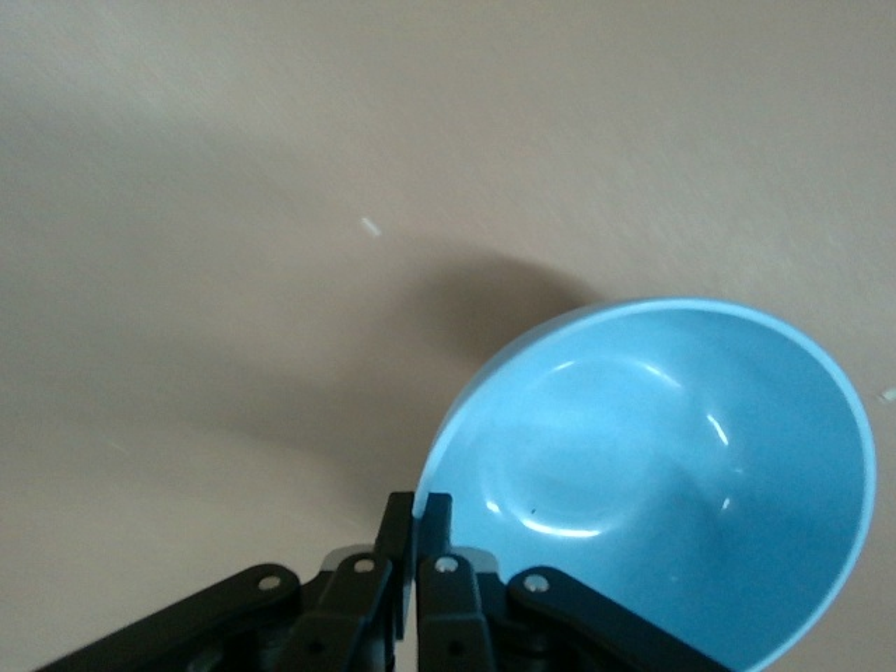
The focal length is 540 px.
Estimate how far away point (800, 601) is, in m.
0.16
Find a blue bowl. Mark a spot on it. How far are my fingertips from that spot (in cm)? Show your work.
Where the fingertips would meet: pixel (418, 547), depth ≈ 16.4 cm
Blue bowl: pixel (669, 451), depth ≈ 19.4 cm
Forward = object depth - fingertip depth = 19.4 - 16.4 = 3.0 cm
Right of the fingertips ≈ 8.8 cm
Down from the fingertips ≈ -2.3 cm
Distance = √(forward² + right² + down²) = √(3.0² + 8.8² + (-2.3)²) = 9.6 cm
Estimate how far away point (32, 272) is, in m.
0.20
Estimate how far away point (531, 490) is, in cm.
19.5
